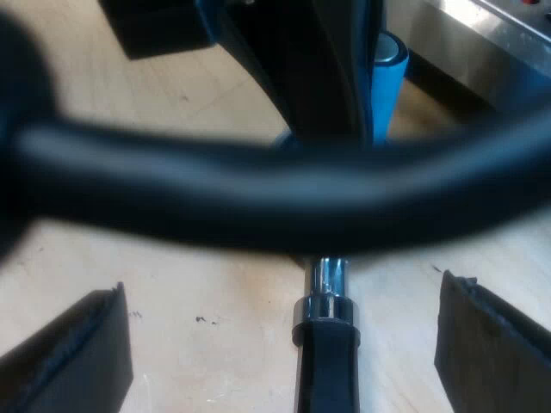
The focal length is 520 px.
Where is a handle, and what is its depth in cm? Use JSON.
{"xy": [328, 344], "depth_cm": 19.0}
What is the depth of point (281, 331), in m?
0.218
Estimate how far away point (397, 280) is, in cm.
23.2
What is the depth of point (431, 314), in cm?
22.3
